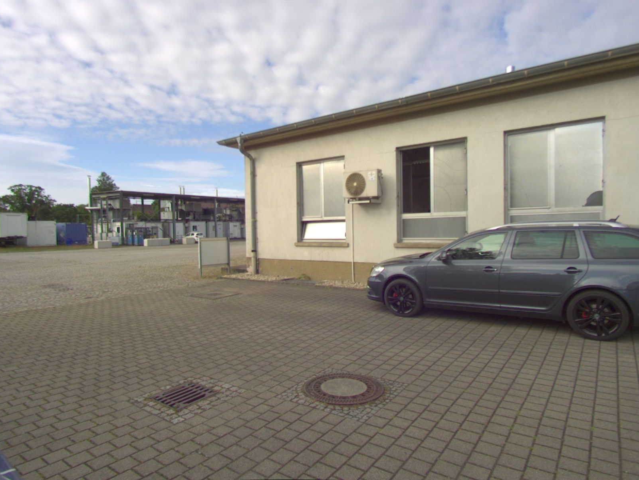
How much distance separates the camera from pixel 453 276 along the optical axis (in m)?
6.17

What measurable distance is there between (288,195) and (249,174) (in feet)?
5.89

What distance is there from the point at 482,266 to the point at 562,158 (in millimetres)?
3515

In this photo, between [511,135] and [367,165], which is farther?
[367,165]

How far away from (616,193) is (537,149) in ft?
5.03

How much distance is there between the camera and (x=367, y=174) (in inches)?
375

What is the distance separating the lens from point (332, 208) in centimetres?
1092

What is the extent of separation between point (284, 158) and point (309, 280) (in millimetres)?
3533

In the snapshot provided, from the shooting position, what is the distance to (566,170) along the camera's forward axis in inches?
313

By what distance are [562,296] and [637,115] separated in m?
3.98

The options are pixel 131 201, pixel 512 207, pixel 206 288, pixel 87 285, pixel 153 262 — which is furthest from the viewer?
pixel 131 201

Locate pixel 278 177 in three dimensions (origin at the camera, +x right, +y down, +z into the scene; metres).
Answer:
(-1.25, -1.81, 11.77)

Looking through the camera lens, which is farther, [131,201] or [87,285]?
[131,201]

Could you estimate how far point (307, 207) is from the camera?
11.4 meters

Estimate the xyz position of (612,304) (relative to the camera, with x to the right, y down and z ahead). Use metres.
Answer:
(3.65, 0.78, 5.28)

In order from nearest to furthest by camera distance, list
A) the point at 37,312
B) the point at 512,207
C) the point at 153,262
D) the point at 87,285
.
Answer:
1. the point at 37,312
2. the point at 512,207
3. the point at 87,285
4. the point at 153,262

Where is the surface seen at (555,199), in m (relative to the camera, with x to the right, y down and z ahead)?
(4.51, -0.75, 8.00)

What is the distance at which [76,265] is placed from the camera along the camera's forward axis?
21.6 meters

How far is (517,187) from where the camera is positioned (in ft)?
27.4

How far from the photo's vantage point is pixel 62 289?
10.9 meters

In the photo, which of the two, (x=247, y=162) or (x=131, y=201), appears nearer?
(x=247, y=162)

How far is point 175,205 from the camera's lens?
201 ft

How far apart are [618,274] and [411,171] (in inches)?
229
